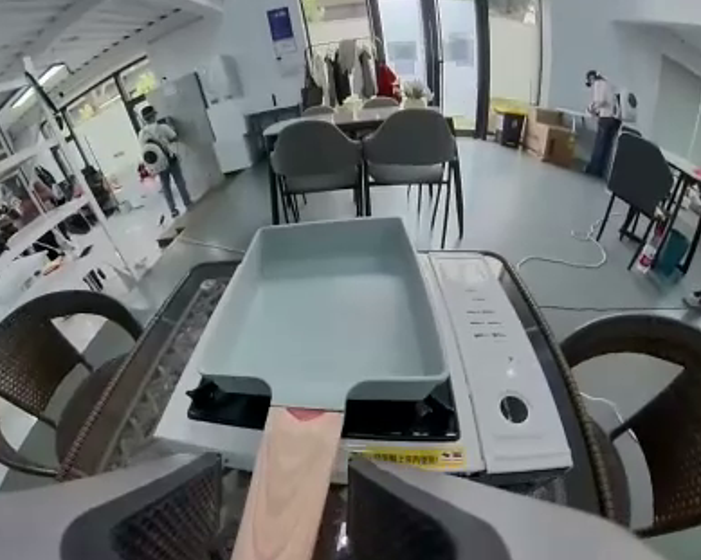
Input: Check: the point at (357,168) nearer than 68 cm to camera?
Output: No
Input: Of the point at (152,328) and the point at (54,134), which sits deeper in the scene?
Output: The point at (54,134)
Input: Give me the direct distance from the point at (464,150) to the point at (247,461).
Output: Roughly 453.1 cm
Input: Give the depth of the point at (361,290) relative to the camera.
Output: Roughly 28.4 cm
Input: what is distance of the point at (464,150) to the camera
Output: Roughly 386.4 cm
